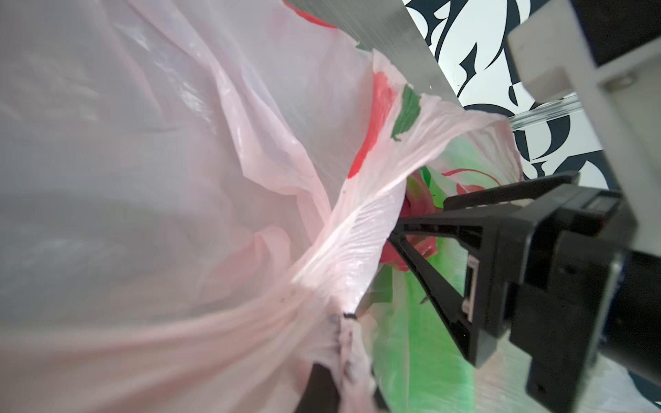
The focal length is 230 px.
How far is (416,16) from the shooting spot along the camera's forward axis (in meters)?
0.522

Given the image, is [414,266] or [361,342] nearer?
[361,342]

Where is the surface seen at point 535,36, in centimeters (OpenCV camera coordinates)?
(7.4, -5.7, 8.5)

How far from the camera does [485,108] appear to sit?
0.761m

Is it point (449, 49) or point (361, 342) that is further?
point (449, 49)

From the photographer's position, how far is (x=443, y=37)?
56.2cm

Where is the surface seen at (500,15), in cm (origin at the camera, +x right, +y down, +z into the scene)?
(36.9, -38.7, 51.4)

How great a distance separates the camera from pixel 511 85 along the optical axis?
679 mm

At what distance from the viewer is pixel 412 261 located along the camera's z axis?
0.458ft

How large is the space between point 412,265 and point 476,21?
63.7cm

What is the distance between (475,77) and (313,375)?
0.812m

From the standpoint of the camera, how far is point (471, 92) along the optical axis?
2.327ft

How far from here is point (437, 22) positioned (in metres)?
0.533

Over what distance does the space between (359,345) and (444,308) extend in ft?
0.192

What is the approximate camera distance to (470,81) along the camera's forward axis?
2.216ft

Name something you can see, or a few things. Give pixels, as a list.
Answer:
- magenta dragon fruit (415,200)

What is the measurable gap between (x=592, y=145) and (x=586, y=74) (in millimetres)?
872

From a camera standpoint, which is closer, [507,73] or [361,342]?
[361,342]
